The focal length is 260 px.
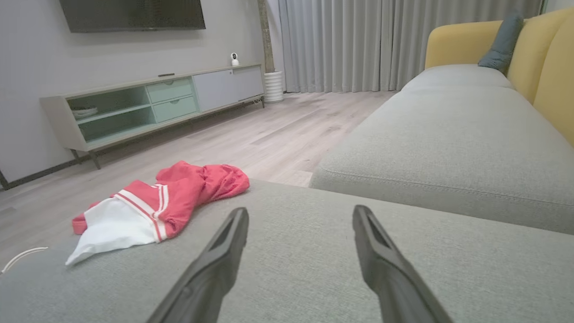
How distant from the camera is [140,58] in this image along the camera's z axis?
2.38 m

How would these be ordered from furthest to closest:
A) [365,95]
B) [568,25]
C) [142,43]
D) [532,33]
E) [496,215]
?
1. [365,95]
2. [142,43]
3. [532,33]
4. [568,25]
5. [496,215]

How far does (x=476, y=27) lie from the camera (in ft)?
6.96

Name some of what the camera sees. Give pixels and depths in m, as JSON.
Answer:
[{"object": "long shelf", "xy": [143, 104], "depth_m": 2.141}, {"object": "tv", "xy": [128, 3], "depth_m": 2.177}]

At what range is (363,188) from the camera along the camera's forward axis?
53.5cm

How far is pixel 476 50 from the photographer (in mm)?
2118

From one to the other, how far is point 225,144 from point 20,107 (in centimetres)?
133.3

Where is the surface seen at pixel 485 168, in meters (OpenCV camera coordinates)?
(0.368, 0.012, 0.463)

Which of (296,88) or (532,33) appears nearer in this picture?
(532,33)

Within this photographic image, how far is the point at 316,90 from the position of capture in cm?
410.8

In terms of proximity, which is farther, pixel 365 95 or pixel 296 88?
pixel 296 88

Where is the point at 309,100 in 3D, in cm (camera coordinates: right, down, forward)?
(29.9, -77.4, 346.7)

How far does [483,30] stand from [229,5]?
256.2cm

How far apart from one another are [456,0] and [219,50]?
2.65 m

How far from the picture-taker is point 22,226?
3.988 ft

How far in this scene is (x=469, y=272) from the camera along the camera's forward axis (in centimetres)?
21.7

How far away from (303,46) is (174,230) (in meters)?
4.07

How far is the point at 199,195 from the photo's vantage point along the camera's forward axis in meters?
0.40
